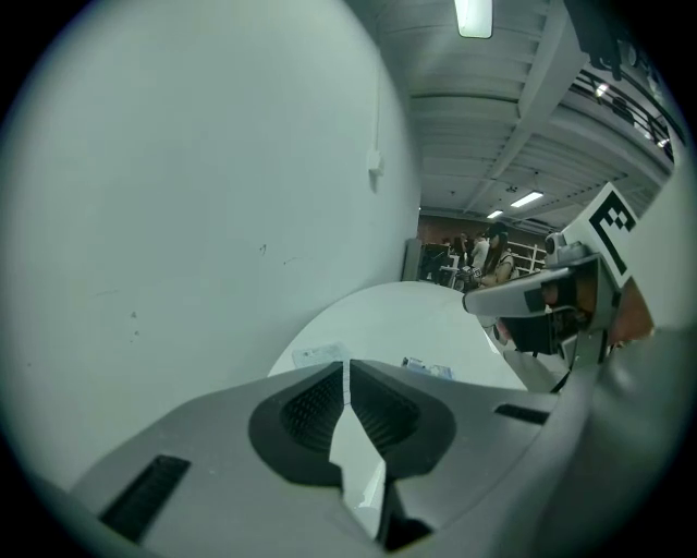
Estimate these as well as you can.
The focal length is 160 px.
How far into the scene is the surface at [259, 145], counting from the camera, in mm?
That's 238 mm.
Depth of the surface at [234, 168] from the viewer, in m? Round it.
0.22 m or so.
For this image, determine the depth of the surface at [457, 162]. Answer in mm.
2210 mm or so.
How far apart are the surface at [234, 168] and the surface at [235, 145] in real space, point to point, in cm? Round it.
Roughly 4 cm in a straight line.
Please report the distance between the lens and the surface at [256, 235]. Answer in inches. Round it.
11 in.
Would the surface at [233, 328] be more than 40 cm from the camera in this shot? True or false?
false
